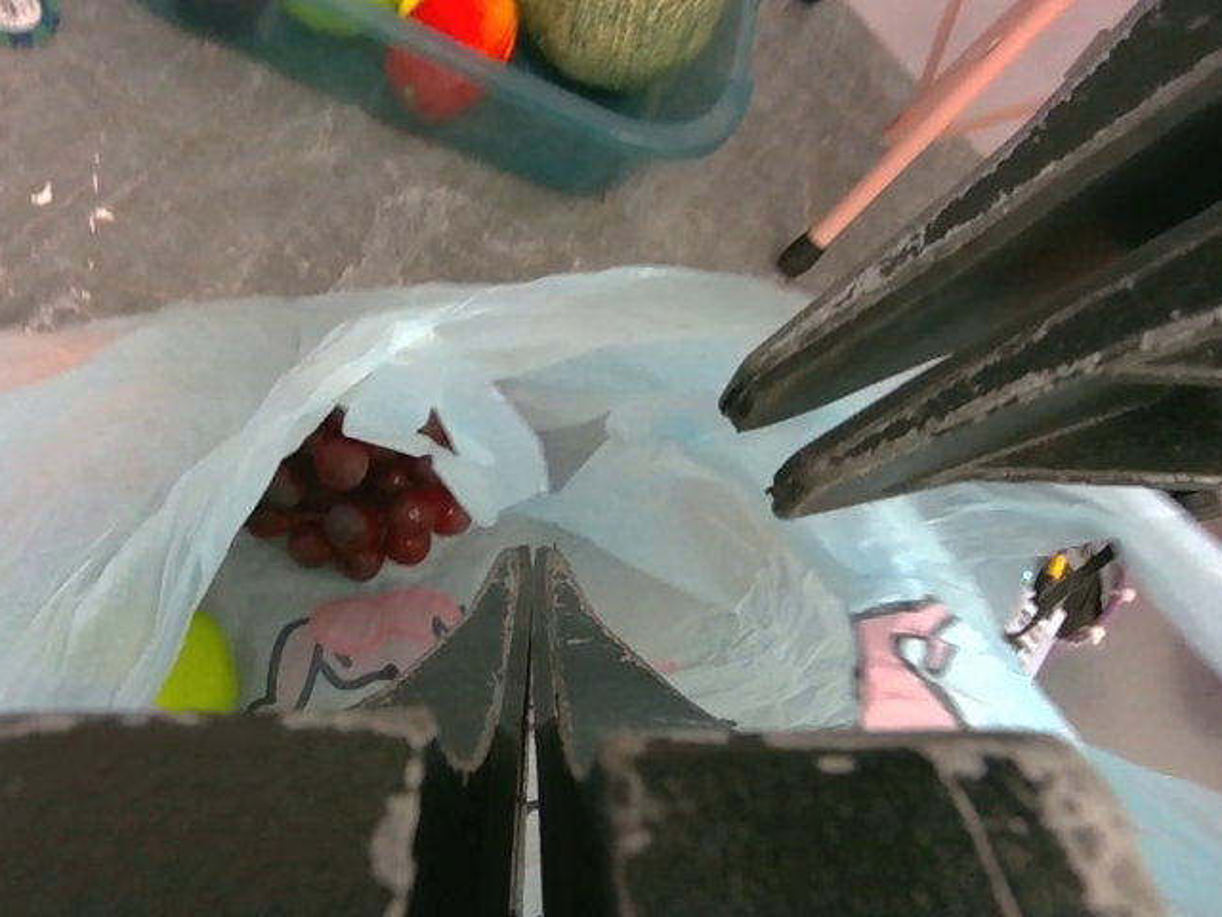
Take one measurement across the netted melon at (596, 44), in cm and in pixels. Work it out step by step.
Actual size ≈ 9.3 cm
Opposite edges: (537, 44), (705, 44)
Size in pixels = 705 − 537 = 168 px
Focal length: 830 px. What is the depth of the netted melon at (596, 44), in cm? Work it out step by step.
Depth = focal length × actual size ÷ size in pixels = 830 × 9.3 ÷ 168 = 45.9 cm
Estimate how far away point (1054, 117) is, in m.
0.084
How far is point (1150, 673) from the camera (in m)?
0.527
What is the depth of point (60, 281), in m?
0.354
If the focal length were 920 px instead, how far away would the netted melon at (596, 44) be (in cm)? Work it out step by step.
Depth = focal length × actual size ÷ size in pixels = 920 × 9.3 ÷ 168 = 50.9 cm
